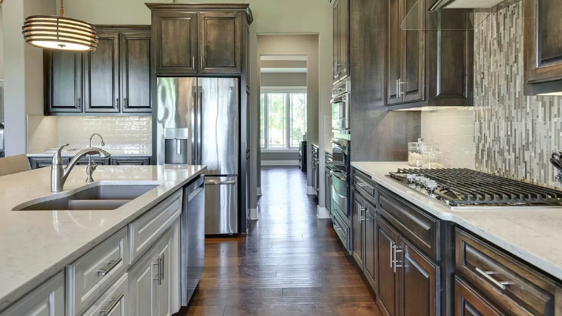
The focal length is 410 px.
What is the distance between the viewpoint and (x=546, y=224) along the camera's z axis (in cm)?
137

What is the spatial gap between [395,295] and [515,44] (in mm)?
1551

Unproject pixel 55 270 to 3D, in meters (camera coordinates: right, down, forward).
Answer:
(-0.55, 0.28, 1.00)

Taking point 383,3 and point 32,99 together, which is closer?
point 383,3

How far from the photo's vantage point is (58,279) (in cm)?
105

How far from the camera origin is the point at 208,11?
4566 mm

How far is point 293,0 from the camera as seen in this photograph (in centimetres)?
543

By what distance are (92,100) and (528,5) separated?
16.3 ft

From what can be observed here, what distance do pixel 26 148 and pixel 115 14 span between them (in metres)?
2.04

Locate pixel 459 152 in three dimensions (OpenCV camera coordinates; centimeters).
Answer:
(133, -4, 302)

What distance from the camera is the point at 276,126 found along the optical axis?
13086 mm

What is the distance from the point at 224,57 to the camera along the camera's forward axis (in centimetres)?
460

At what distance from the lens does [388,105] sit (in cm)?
365

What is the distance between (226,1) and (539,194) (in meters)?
4.69

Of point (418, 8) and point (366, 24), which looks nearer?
point (418, 8)

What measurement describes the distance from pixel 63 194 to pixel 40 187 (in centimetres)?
29

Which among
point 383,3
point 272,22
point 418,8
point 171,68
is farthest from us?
point 272,22

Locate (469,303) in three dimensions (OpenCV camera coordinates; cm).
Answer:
(66, 51, 142)

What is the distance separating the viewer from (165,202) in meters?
2.17

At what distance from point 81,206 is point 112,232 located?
89 cm

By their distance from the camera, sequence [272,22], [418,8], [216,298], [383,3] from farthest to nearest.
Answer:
1. [272,22]
2. [383,3]
3. [216,298]
4. [418,8]

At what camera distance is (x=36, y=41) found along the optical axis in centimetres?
252
